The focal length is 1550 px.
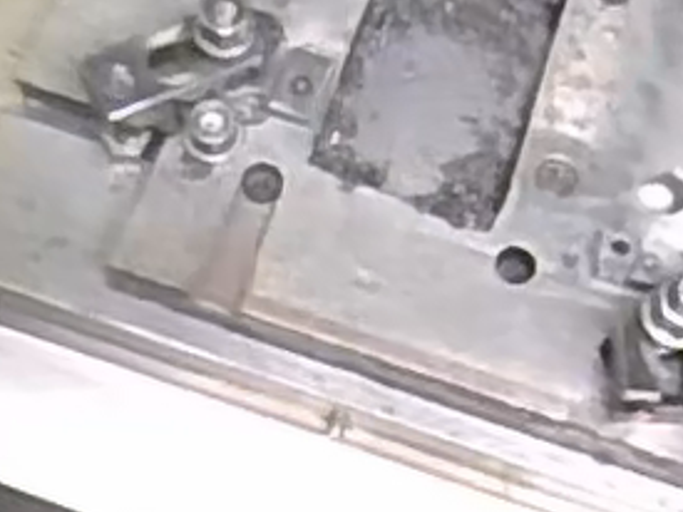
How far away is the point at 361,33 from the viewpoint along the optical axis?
82.4 cm

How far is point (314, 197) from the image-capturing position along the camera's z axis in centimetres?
76.1

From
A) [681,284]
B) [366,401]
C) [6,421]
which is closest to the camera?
[681,284]

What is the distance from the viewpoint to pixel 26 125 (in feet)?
2.591

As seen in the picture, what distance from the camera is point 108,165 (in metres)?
0.783

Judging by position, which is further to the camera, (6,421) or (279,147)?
(6,421)

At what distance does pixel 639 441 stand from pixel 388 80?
232mm

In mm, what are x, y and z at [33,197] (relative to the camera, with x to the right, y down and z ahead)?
(-157, -30, 785)

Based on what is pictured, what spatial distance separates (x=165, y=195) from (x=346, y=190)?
3.52 inches

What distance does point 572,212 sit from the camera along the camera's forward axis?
2.501ft

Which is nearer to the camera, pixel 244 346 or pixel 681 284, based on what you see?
pixel 681 284

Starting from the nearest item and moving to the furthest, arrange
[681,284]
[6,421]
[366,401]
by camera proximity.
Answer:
[681,284] < [366,401] < [6,421]

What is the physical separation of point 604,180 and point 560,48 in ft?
0.262

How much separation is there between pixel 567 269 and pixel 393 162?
0.111 meters

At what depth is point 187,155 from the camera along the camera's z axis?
0.763m

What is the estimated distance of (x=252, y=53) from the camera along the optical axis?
755mm

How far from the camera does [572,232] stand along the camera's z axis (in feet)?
2.489

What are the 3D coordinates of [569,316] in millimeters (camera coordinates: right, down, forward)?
(110, 29, 749)

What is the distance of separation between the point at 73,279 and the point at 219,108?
113 millimetres

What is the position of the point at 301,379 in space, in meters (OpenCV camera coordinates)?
(-0.020, 0.060, 0.766)

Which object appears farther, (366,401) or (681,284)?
(366,401)

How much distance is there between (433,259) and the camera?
0.751 m

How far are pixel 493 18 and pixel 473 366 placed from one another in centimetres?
20.7
